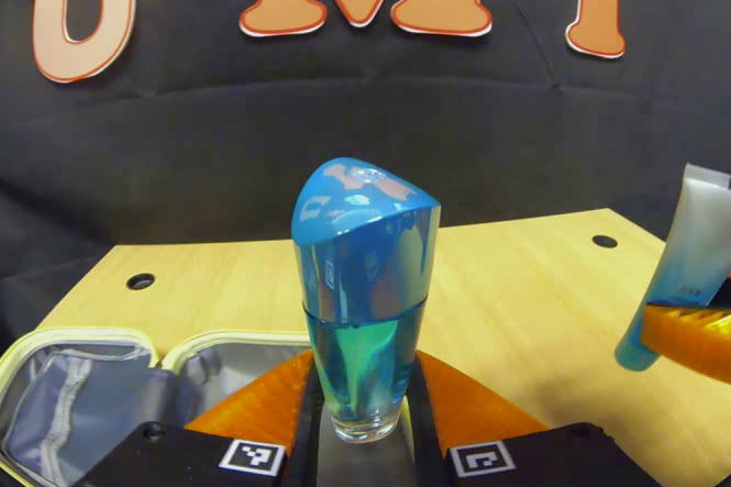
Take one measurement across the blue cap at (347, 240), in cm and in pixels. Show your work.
True span ≈ 3.6 cm
Edges: (292, 233), (432, 253)
Apparent span = √((432 - 292)² + (253 - 233)²) = 141 px
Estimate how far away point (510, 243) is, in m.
0.640
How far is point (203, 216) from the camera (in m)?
0.628
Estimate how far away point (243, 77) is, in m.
0.495
